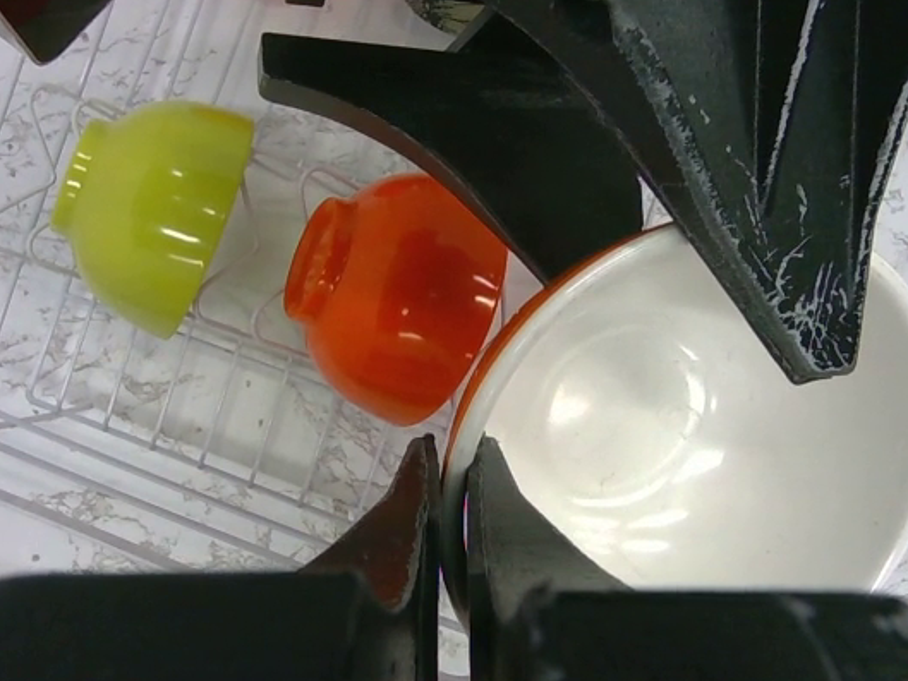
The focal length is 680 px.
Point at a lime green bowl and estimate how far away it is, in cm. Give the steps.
Location: (153, 180)
Endpoints: (105, 304), (183, 101)
Apparent size = √((183 − 105)² + (304 − 101)²) = 217 px
Physical size ≈ 9.5 cm
Distance = focal length × physical size / apparent size = 680 × 9.5 / 217 = 29.8 cm
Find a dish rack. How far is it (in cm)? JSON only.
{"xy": [191, 451], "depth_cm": 37.9}
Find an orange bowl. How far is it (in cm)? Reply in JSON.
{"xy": [393, 289], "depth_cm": 25.1}
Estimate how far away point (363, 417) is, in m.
0.367
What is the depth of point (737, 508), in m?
0.173
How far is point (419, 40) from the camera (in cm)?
37.4
